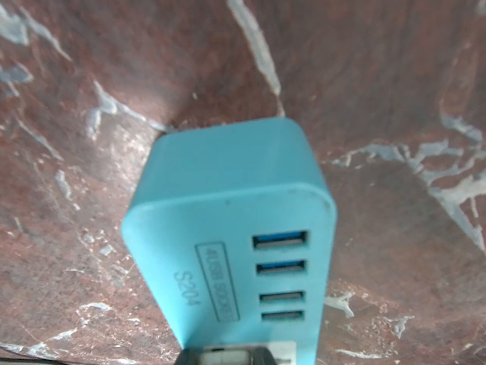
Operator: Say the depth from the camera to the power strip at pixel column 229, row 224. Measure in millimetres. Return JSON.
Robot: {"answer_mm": 58}
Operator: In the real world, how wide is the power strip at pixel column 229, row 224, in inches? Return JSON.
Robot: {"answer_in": 2.0}
